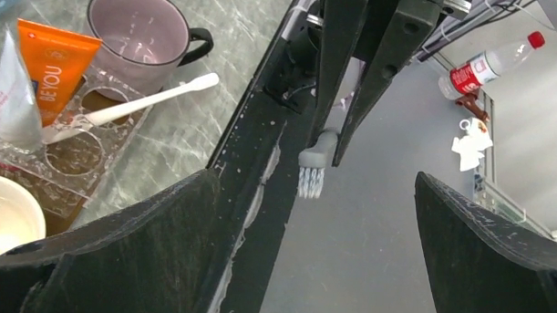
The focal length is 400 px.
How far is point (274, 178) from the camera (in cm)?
52.2
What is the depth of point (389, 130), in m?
0.718
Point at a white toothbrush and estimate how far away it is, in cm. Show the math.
Location: (97, 118)
Opposite edges: (42, 137), (217, 75)
Span in pixels = sqrt((217 - 42)**2 + (137 - 75)**2) = 186 px
Physical span ~ 13.5 cm
Distance from the camera = focal length * physical span / span in pixels = 400 * 13.5 / 186 = 29.0 cm
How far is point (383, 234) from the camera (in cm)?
60.7
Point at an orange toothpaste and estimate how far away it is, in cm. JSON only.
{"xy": [57, 49], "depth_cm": 26.3}
